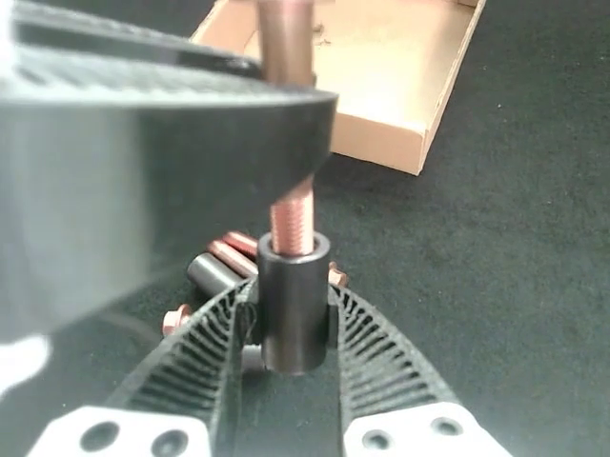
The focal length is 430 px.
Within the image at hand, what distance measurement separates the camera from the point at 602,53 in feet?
0.926

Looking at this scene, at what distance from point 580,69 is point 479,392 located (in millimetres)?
216

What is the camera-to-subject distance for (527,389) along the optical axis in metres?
0.201

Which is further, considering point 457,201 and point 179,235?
point 457,201

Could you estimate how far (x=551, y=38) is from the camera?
29.6 centimetres

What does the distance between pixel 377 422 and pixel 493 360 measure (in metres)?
0.156

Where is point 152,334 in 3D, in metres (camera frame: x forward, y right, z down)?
(0.246, -0.084, 0.063)

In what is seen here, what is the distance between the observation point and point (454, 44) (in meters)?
0.303

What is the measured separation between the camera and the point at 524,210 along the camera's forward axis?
0.241 metres

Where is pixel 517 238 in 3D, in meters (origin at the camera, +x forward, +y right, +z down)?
(0.234, 0.116, 0.008)

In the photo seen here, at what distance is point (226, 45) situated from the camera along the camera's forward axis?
29.9cm

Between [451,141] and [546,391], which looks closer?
[546,391]

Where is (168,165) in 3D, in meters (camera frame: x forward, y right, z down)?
(0.061, -0.019, -0.008)

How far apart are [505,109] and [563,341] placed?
5.69 inches

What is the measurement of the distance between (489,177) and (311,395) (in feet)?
0.520

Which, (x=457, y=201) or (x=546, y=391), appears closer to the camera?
(x=546, y=391)

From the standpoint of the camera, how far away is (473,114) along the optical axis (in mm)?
277

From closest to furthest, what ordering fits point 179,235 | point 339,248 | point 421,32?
1. point 179,235
2. point 339,248
3. point 421,32

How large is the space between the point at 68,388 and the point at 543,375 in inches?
9.64

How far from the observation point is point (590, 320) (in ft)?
0.686

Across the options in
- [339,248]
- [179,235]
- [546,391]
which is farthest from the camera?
[339,248]

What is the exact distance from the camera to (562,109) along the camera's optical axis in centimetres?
26.7

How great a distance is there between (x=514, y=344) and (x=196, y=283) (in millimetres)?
168
